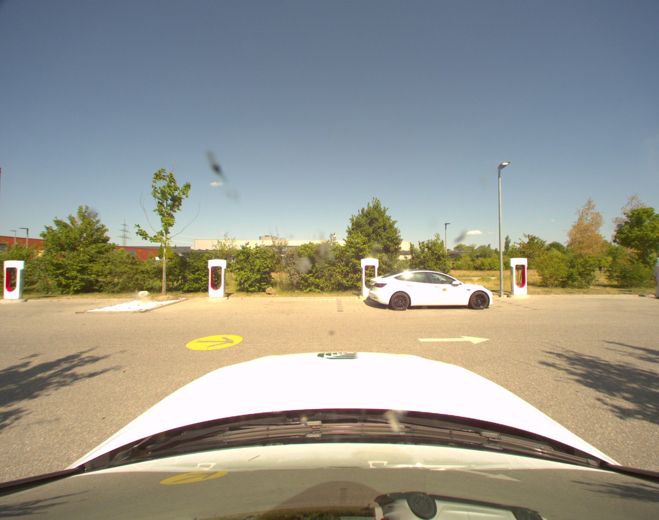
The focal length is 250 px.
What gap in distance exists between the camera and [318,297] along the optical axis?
37.5 ft

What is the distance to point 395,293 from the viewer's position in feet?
28.8

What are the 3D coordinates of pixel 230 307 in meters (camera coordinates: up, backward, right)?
(-1.85, -9.37, -3.94)

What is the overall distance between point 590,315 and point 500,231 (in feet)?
16.5

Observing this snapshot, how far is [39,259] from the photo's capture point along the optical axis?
13.5 metres

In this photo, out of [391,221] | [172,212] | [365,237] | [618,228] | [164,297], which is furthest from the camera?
[618,228]

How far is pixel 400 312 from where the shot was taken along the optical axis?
326 inches

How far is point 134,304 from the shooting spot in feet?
33.0

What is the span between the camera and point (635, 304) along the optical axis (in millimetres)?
9687

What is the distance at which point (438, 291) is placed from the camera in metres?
8.87

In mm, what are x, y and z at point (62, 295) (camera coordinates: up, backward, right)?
(-1959, -13285, -14630)

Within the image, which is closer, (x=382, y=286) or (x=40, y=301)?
(x=382, y=286)

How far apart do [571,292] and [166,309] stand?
18046mm

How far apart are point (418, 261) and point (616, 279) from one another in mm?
11543

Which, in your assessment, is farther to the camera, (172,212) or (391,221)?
(391,221)

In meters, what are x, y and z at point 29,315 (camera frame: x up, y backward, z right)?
(-1.89, -8.21, -10.16)

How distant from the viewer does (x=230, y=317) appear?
24.9ft

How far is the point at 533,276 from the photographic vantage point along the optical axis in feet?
52.0

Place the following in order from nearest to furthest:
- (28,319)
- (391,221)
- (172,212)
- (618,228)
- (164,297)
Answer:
(28,319)
(164,297)
(172,212)
(391,221)
(618,228)

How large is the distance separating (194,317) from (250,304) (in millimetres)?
2473

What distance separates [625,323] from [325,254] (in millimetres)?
11116

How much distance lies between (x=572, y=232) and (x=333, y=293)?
105 ft

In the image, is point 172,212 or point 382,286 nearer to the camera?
point 382,286
